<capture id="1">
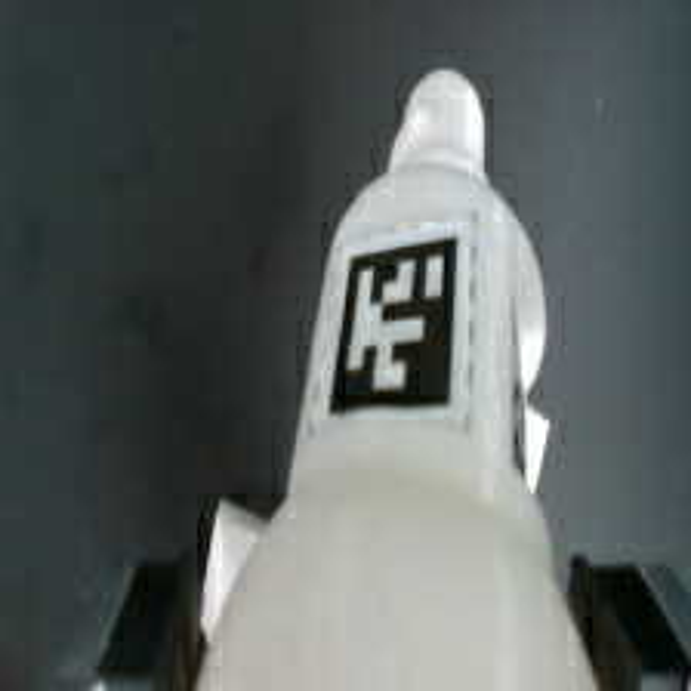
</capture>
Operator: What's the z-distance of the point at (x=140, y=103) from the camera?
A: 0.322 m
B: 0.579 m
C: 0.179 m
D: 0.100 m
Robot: C
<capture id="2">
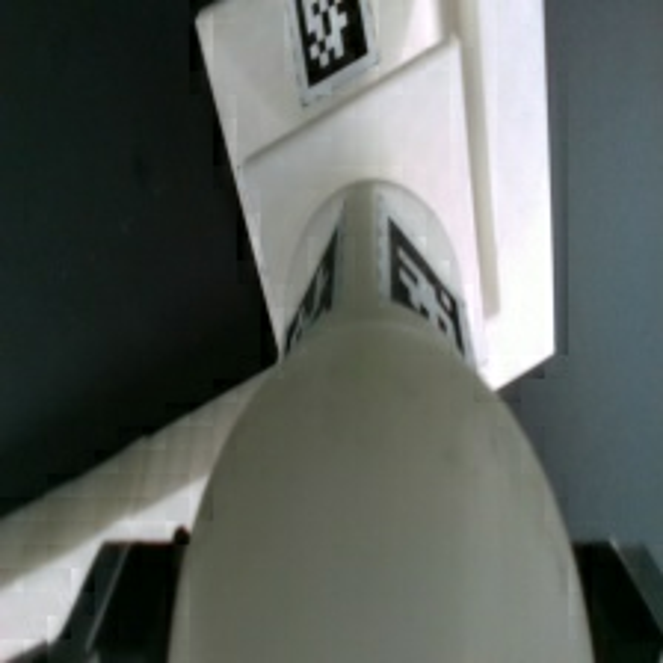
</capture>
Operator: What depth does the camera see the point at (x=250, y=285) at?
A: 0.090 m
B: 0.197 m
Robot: B
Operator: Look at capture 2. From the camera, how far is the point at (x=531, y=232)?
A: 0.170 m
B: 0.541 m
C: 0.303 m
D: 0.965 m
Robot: A
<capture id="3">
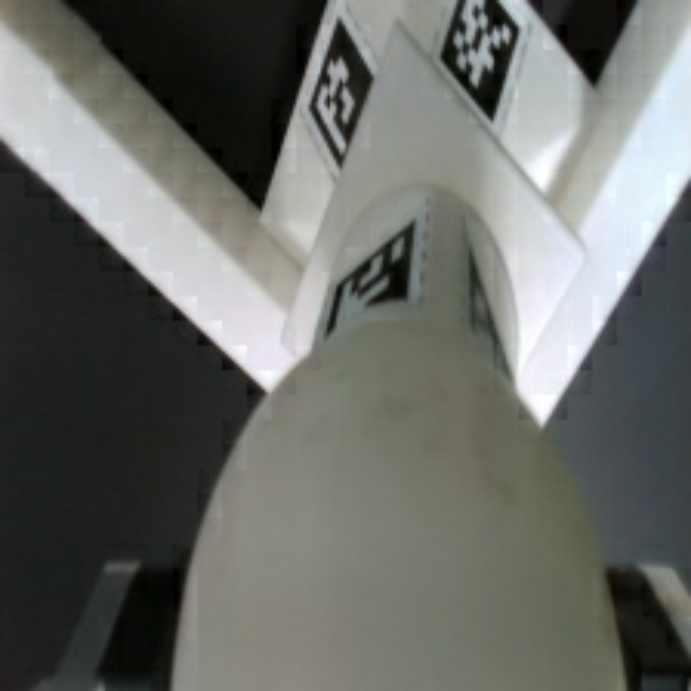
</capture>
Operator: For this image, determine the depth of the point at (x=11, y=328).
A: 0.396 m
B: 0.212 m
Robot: B
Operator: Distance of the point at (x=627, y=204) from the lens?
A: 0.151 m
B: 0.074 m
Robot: A
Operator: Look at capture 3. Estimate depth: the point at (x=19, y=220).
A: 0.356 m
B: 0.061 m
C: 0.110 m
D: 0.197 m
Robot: D
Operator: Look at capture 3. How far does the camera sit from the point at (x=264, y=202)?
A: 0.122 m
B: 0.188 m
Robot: B
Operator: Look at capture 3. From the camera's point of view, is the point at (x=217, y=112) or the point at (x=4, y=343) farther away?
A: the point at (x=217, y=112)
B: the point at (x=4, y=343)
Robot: B
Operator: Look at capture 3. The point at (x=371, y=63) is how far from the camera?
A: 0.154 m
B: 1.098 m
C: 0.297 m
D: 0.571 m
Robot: A
